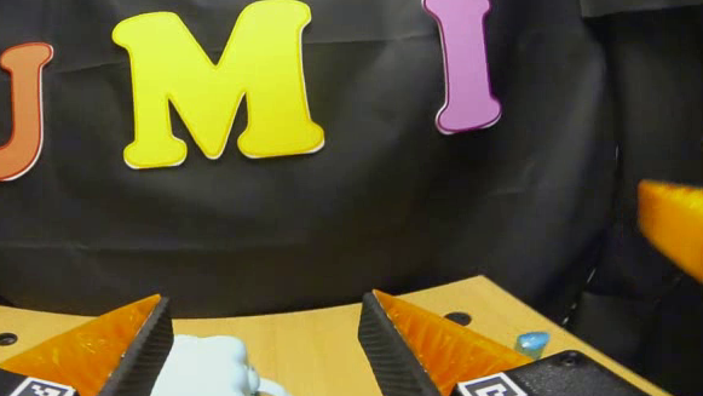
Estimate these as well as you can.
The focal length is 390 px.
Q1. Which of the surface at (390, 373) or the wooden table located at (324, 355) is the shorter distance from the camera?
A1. The surface at (390, 373)

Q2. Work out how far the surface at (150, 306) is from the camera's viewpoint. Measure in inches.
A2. About 4.9 in

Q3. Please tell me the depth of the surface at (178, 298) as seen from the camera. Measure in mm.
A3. About 627 mm

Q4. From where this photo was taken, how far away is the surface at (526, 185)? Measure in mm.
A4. About 738 mm

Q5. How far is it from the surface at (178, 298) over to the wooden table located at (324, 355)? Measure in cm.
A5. About 28.7 cm

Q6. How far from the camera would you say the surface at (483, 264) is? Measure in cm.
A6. About 76.7 cm

